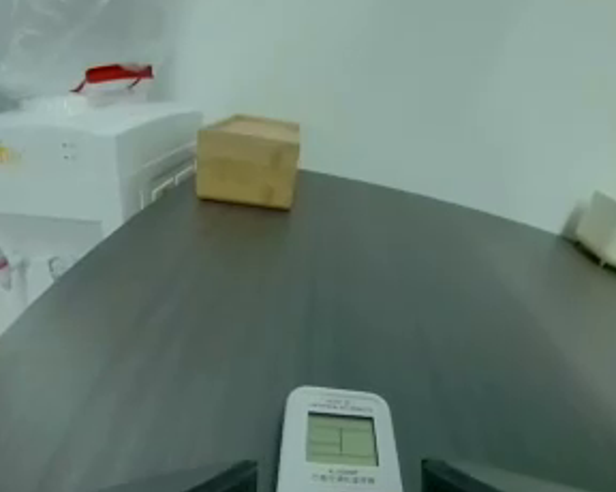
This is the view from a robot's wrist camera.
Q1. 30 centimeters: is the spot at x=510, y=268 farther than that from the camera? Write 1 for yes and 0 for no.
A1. 1

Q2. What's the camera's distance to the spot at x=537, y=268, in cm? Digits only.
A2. 39.6

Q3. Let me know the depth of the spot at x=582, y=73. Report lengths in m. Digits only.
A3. 0.479

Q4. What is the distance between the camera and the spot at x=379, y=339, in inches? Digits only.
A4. 8.3

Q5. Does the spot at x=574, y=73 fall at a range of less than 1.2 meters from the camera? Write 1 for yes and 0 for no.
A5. 1

